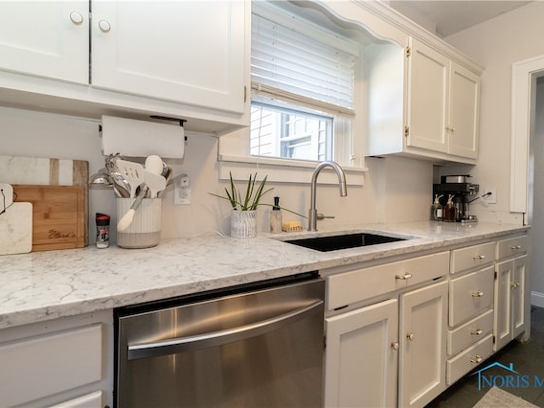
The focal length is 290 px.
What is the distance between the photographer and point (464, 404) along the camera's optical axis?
1.52 meters

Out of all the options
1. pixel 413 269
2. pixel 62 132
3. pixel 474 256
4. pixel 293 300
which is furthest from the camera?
pixel 474 256

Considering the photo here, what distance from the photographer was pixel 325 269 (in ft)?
3.27

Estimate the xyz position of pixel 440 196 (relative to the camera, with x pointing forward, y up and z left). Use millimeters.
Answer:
(2465, 62, -1440)

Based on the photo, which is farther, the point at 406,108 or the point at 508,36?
the point at 508,36

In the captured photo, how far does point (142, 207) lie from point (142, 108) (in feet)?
1.14

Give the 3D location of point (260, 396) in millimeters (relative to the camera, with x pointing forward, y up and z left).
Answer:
(846, -565, 32)

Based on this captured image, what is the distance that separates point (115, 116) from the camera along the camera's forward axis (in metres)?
1.08

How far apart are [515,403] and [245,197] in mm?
1791

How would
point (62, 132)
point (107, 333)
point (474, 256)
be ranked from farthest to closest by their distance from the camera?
point (474, 256) > point (62, 132) > point (107, 333)

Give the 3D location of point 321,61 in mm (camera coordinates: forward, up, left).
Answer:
(1843, 909, -316)

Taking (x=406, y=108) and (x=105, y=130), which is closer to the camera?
(x=105, y=130)

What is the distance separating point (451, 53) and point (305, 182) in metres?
1.53

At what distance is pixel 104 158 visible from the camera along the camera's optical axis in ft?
3.80

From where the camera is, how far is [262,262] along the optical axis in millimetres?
908

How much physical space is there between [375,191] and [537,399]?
1.45 m

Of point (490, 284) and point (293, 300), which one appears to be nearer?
point (293, 300)

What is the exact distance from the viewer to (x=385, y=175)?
2124mm

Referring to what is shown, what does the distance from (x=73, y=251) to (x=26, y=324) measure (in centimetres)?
51

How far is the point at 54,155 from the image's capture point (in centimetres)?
107

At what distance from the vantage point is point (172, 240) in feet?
4.13

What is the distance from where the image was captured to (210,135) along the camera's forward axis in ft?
4.63

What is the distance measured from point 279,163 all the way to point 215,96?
0.62m
